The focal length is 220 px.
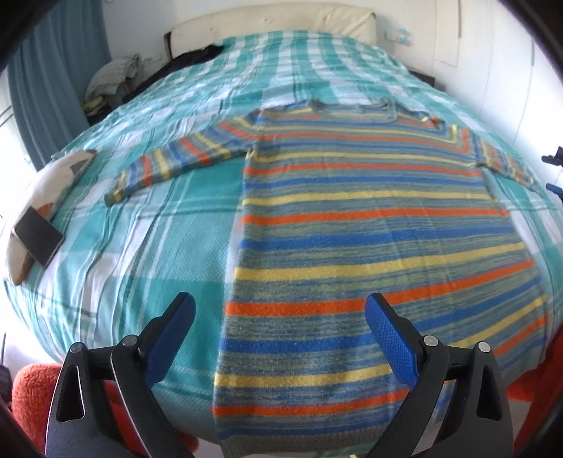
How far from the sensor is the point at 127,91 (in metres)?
1.322

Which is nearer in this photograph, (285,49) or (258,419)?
(258,419)

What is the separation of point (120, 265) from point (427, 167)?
37.6cm

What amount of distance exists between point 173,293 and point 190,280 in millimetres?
18

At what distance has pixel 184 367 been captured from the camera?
0.411ft

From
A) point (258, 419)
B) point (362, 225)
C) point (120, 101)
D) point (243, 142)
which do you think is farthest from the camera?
point (120, 101)

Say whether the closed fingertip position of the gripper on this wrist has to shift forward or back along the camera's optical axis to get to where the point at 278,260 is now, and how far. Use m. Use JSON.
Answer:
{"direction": "forward", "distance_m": 0.038}

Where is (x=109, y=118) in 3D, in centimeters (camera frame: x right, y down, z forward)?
(-86.4, -58.6, 73.3)

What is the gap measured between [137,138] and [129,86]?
185.7 centimetres

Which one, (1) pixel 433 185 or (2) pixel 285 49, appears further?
(2) pixel 285 49

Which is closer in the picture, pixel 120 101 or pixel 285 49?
pixel 285 49

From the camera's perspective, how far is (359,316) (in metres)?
0.137

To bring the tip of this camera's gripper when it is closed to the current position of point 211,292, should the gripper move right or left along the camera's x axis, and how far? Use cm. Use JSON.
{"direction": "left", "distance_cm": 5.1}

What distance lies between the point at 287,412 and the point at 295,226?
0.149 m

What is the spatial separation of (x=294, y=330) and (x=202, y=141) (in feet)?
0.998

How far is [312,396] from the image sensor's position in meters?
0.111

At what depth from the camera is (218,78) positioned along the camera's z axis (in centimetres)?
77.0

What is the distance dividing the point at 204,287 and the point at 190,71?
148.3cm

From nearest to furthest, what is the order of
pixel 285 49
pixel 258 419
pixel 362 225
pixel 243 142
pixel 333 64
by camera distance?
pixel 258 419 < pixel 362 225 < pixel 243 142 < pixel 333 64 < pixel 285 49

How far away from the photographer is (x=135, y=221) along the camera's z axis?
0.211 metres

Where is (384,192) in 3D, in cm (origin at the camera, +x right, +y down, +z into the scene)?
(11.0, -4.3, 20.5)

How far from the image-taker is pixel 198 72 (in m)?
1.012

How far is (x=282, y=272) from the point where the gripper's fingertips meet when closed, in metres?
0.033

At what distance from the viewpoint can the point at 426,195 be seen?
19.7 centimetres

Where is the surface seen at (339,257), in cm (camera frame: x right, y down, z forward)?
(4.7, 1.8, 16.6)

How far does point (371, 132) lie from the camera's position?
11.24 inches

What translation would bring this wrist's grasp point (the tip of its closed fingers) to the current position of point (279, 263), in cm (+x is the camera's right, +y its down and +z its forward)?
(0.1, -1.2, 3.7)
